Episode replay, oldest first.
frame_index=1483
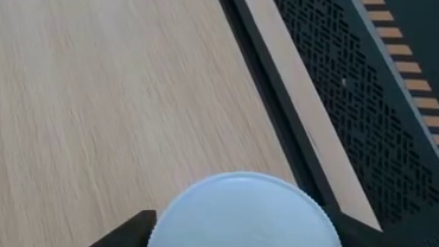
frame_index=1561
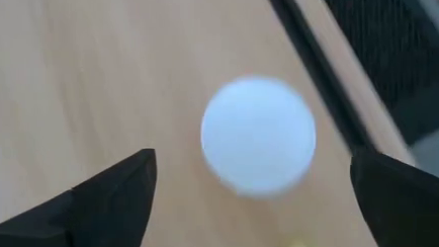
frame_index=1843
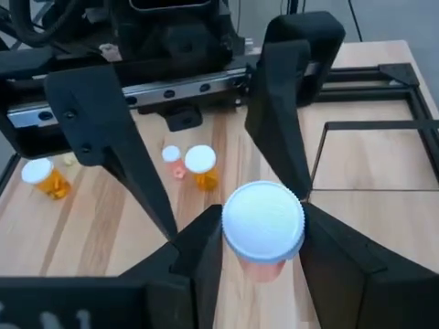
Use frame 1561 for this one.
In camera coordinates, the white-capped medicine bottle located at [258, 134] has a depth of 12.3 cm.
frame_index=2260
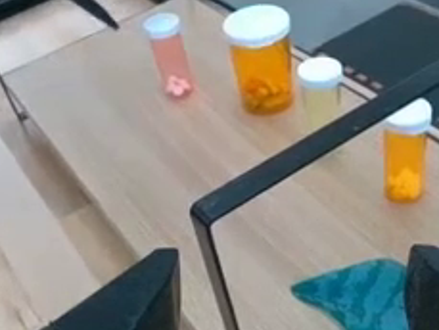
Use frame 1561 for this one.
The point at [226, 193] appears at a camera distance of 18.7 cm.
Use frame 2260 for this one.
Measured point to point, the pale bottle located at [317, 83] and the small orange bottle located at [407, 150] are 6.6 cm apart.
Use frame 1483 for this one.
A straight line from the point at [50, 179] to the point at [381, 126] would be 47.1 cm long.
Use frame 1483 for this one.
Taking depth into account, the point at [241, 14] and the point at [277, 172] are 8.2 cm apart.
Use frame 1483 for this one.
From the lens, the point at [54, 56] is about 16.2 cm away.
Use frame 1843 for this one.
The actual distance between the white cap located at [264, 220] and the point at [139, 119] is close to 54.3 cm.
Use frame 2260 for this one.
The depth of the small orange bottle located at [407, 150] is 34.0 cm.
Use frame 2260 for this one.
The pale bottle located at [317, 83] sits 36.4 cm from the camera.
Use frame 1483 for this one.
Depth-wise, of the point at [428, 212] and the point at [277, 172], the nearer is the point at [277, 172].
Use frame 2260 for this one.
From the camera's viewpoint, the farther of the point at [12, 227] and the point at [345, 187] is the point at [12, 227].
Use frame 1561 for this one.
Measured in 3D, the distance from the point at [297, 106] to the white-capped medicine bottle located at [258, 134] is 1.8 cm.
